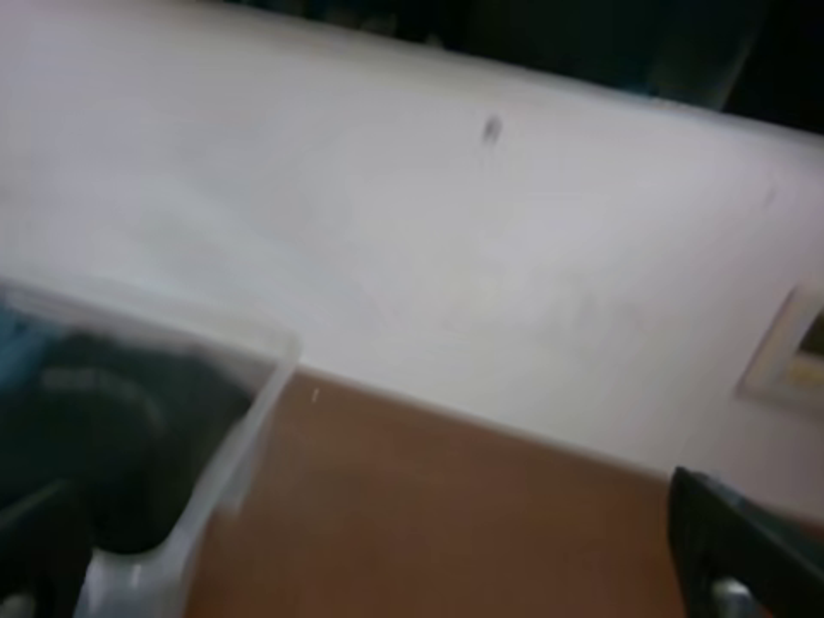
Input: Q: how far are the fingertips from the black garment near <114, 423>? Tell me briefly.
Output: The gap between the jaw tips and the black garment near <114, 423> is about 267 mm.
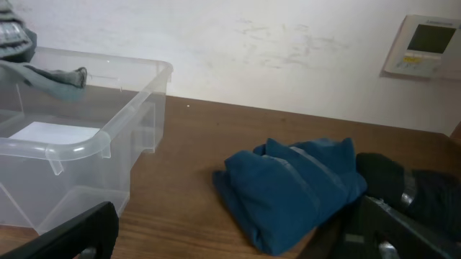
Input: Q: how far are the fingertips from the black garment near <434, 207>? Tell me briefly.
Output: The gap between the jaw tips and the black garment near <434, 207> is about 374 mm.
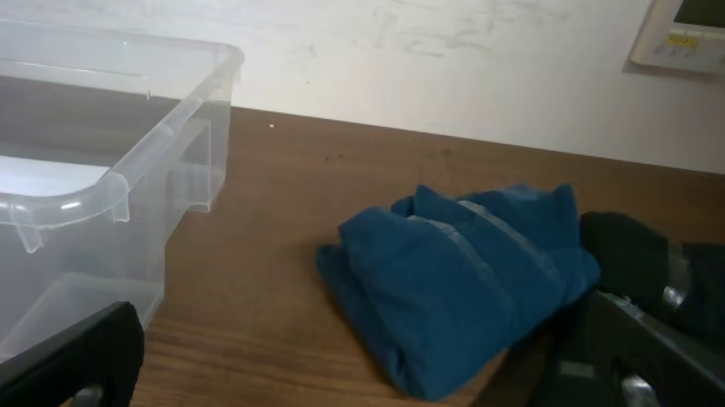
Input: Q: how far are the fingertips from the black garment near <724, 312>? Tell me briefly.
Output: The gap between the jaw tips and the black garment near <724, 312> is about 374 mm.
